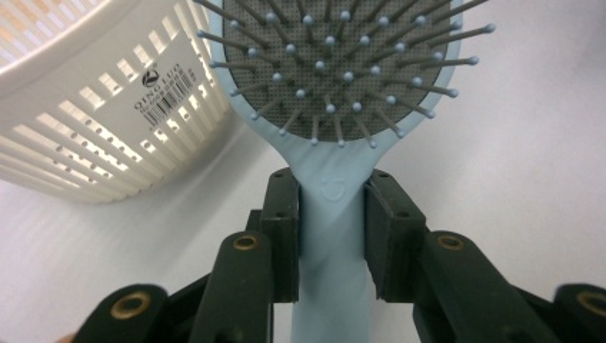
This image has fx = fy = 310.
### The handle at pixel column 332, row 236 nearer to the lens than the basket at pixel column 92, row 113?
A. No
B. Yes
B

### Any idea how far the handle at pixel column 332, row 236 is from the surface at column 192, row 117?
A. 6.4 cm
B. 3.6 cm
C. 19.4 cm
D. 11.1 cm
D

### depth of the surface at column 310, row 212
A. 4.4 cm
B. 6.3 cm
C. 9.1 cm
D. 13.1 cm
C

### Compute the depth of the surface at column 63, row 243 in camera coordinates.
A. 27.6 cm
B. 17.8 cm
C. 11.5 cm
B

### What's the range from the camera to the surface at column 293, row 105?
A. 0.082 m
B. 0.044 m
A

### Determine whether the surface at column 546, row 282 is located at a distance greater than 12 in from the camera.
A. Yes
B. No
B

